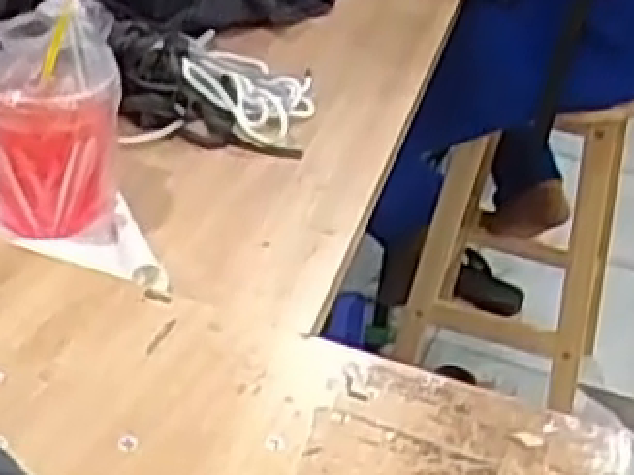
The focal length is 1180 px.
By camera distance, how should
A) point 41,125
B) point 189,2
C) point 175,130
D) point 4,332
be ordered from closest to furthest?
point 4,332 → point 41,125 → point 175,130 → point 189,2

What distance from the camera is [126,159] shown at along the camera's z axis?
3.421 feet

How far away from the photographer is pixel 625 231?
218.7 centimetres

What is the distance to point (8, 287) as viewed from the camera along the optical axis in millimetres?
811

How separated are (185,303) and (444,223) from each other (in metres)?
0.837

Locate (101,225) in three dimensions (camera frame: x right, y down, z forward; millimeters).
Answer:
(-173, -9, 941)

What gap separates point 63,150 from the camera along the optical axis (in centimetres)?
90.5

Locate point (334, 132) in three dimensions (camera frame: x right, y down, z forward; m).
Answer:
(0.016, -0.098, 1.108)

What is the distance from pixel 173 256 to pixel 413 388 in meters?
0.262

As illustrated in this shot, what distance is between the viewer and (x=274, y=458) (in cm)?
70.2

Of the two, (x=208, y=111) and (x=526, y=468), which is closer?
(x=526, y=468)

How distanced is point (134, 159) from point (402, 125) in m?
0.277

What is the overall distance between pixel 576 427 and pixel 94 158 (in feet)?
1.349

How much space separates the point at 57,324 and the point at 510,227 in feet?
3.935

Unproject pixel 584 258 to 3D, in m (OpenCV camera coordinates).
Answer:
(0.375, 0.030, 1.676)

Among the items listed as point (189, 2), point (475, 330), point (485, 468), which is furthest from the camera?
point (475, 330)

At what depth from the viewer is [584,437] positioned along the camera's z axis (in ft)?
2.393

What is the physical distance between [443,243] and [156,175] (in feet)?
2.396

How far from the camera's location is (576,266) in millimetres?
1668

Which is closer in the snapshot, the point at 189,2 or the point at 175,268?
the point at 175,268

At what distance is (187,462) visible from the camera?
696mm

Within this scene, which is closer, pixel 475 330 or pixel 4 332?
pixel 4 332

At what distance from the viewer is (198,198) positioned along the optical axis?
3.383 feet
